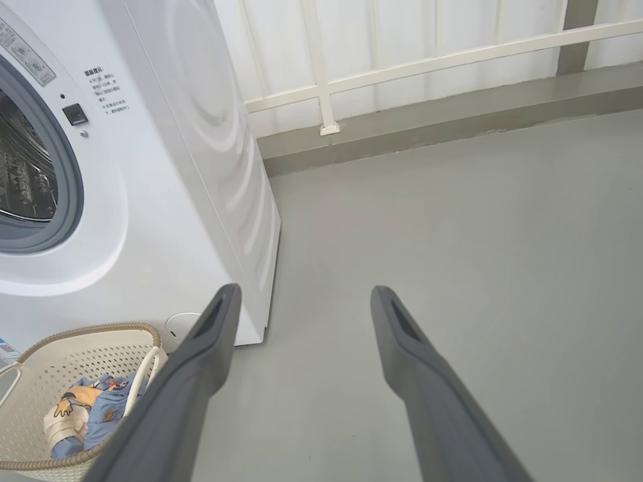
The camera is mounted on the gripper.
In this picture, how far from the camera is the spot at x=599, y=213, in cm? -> 70.4 cm
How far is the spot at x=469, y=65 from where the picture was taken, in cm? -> 117.6 cm
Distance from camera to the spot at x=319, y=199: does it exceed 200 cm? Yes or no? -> No
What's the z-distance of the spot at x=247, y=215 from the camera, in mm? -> 622 mm
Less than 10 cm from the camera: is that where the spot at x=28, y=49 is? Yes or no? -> No
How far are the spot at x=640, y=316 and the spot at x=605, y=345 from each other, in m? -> 0.082 m
